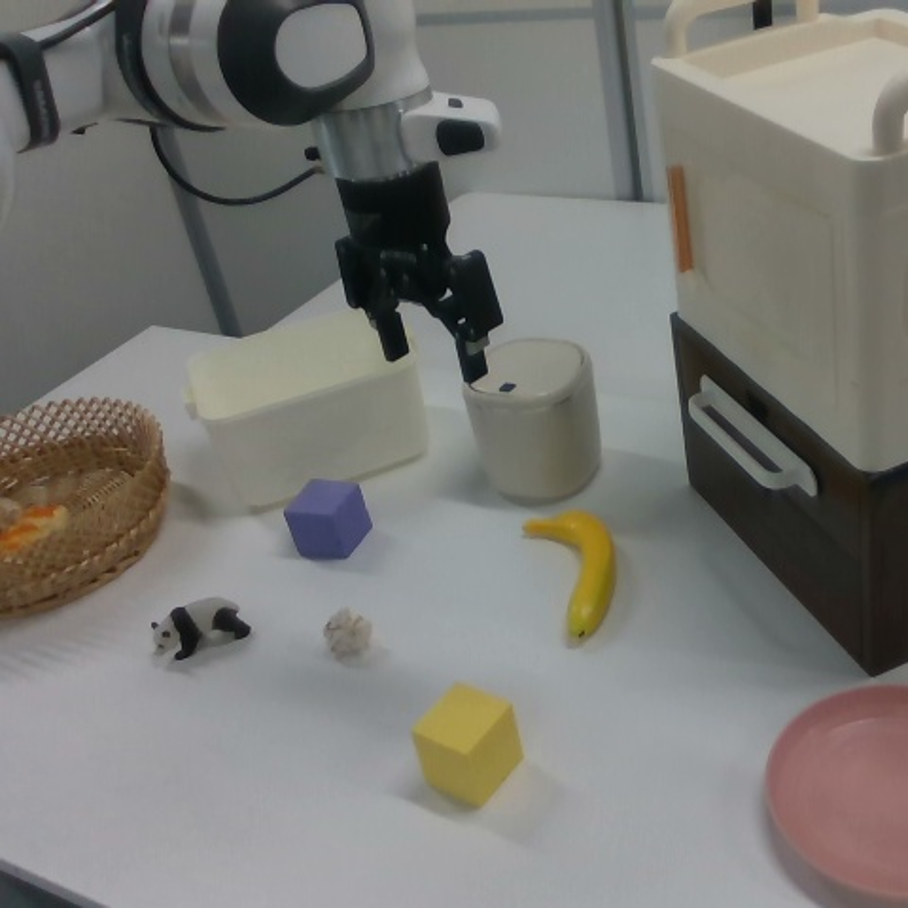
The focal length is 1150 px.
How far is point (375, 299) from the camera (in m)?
0.896
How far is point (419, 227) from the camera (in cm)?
82.6
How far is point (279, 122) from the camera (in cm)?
71.0
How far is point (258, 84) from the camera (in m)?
0.684
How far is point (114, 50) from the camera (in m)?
0.721
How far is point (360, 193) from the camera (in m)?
0.811
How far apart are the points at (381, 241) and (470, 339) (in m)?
0.097
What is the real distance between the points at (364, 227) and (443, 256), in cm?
6.1
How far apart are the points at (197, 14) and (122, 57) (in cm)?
7.7
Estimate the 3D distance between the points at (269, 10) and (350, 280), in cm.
26.9
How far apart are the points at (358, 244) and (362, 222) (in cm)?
2.2
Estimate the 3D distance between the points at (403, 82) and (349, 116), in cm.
4.4
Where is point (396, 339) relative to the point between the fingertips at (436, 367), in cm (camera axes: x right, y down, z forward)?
-3.5, -2.4, 1.8
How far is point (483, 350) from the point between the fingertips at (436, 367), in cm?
6.2
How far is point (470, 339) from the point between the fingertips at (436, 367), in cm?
6.9
